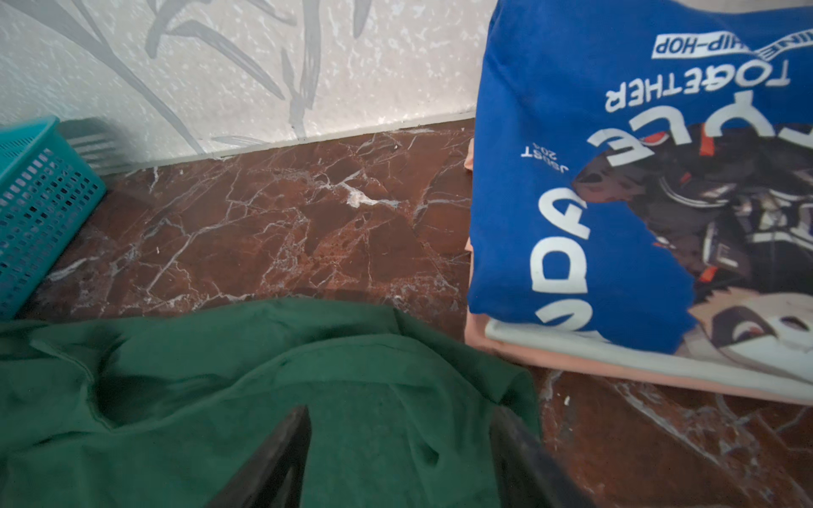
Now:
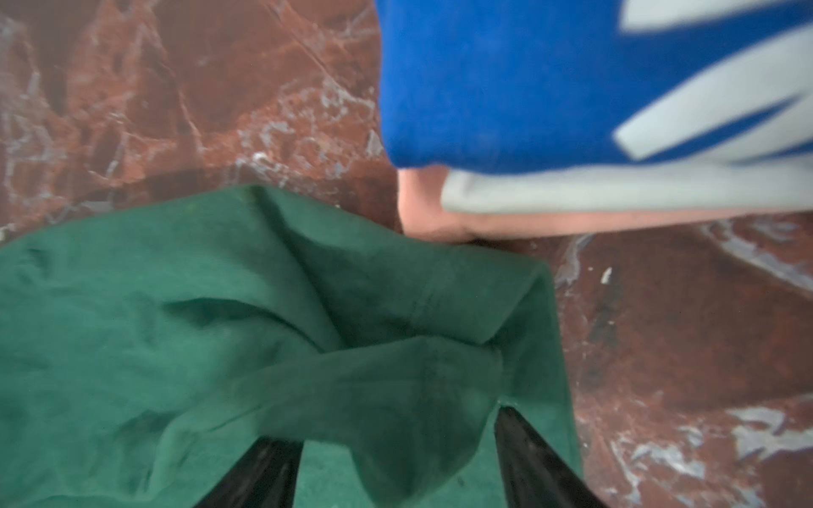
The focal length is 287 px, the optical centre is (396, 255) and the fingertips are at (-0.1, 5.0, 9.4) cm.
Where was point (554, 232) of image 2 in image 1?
[535, 362]
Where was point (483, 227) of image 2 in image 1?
[502, 350]
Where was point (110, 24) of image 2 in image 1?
[348, 230]
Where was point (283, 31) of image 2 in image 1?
[424, 252]
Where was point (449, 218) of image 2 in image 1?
[486, 341]
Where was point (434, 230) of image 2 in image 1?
[478, 346]
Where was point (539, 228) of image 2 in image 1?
[527, 357]
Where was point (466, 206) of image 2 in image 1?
[494, 335]
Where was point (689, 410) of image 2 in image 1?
[621, 502]
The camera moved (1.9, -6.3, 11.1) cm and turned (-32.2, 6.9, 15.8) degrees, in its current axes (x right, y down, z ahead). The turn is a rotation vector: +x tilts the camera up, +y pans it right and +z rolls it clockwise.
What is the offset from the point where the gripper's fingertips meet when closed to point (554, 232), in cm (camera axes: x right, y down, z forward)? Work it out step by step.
Same point in image 1: (535, 362)
Lens distortion: small, but non-square pixels can throw off triangulation
Depth: about 8.7 cm
Right of the camera = (x - centre x) * depth / focal length = (554 - 396) * 8.7 / 287 = 4.8 cm
Down from the camera = (y - centre y) * depth / focal length = (232 - 255) * 8.7 / 287 = -0.7 cm
Offset = (right, down, depth) - fingertips = (4.8, -0.7, 8.7) - (-0.1, 5.0, 9.4) = (4.9, -5.7, -0.7) cm
Is that point where the fingertips would close? no
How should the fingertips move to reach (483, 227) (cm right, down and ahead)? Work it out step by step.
Same point in image 1: (502, 350)
Lens distortion: small, but non-square pixels can throw off triangulation
Depth: about 8.6 cm
Right of the camera = (x - centre x) * depth / focal length = (483 - 396) * 8.6 / 287 = 2.6 cm
Down from the camera = (y - centre y) * depth / focal length = (227 - 255) * 8.6 / 287 = -0.8 cm
Offset = (right, down, depth) - fingertips = (2.6, -0.8, 8.6) - (-0.1, 5.0, 9.4) = (2.7, -5.8, -0.8) cm
Is that point where the fingertips would close? no
